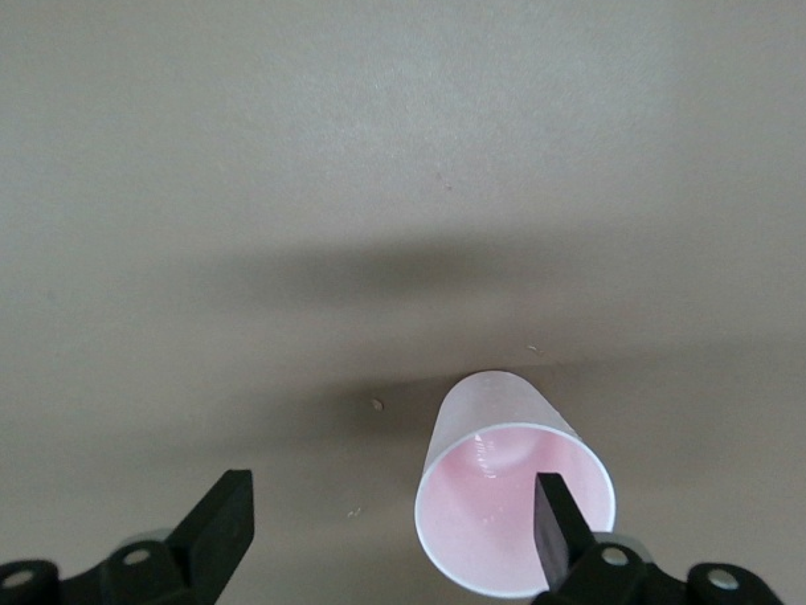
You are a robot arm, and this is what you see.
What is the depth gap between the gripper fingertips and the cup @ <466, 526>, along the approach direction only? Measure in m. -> 0.062 metres
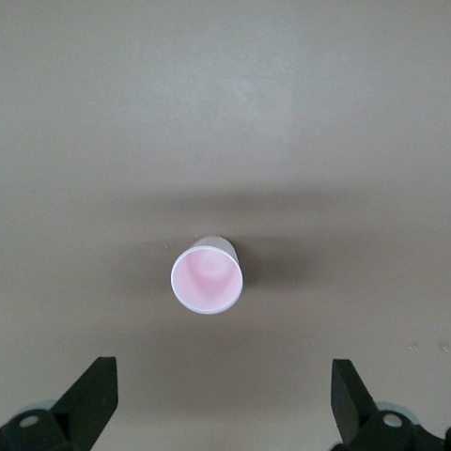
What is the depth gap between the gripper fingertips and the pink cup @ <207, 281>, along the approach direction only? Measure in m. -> 0.297 metres
